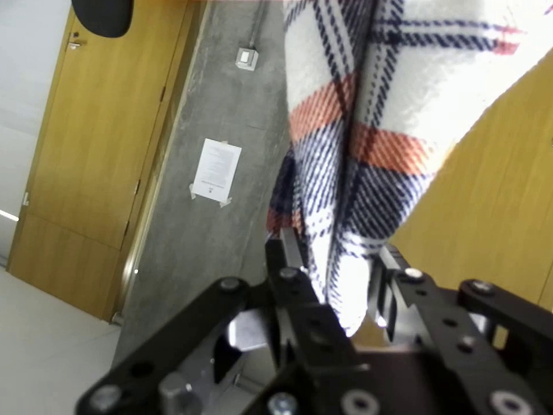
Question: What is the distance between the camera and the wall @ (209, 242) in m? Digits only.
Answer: 2.02

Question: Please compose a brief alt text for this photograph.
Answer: A black gripper grasps a plaid cloth in a room with a wooden door and a grey wall bearing a taped notice.

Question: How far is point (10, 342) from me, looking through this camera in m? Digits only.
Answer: 2.14

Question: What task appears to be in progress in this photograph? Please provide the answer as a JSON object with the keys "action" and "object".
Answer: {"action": "holding with a gripper", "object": "plaid cloth"}

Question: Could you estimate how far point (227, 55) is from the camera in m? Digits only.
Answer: 2.01

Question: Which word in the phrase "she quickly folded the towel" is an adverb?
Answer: The adverb in the phrase is "quickly".

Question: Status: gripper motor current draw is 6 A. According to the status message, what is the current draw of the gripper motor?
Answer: The gripper motor is drawing 6 A.

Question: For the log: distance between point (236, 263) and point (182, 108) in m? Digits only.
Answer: 0.87

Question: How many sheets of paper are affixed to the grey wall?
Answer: There is one sheet of paper affixed to the grey wall.

